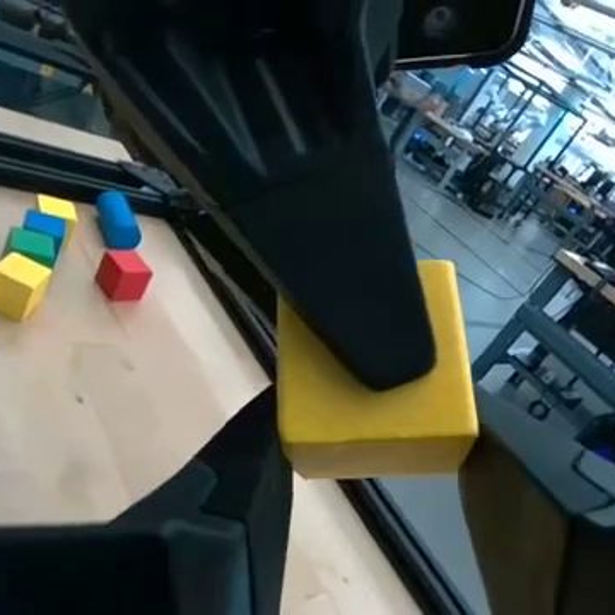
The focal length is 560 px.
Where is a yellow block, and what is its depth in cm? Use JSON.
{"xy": [17, 282], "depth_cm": 36.4}
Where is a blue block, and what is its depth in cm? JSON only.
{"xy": [120, 228], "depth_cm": 50.3}
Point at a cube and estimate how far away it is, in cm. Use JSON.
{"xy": [55, 205], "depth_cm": 46.3}
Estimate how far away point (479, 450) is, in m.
0.083
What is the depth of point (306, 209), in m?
0.087
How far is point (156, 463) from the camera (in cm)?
34.1
